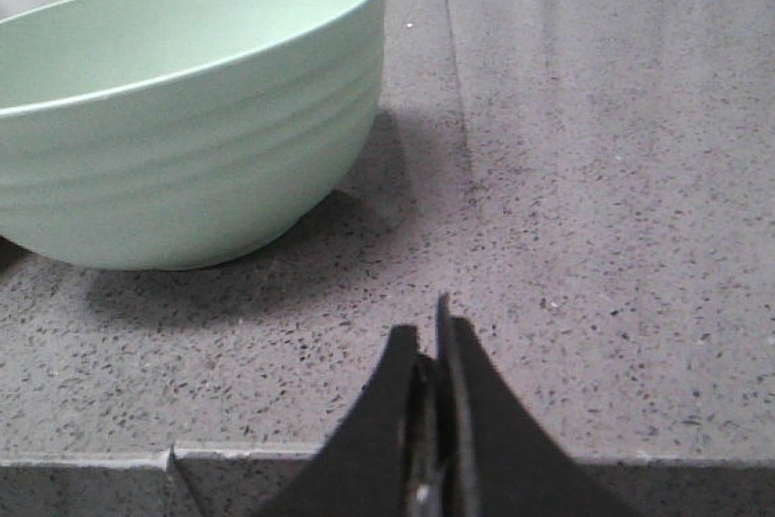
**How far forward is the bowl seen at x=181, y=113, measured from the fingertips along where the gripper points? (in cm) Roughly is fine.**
10 centimetres

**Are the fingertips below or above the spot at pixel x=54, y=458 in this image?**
above

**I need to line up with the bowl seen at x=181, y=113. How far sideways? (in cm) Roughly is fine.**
left by 8 centimetres

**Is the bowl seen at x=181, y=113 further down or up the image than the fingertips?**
up

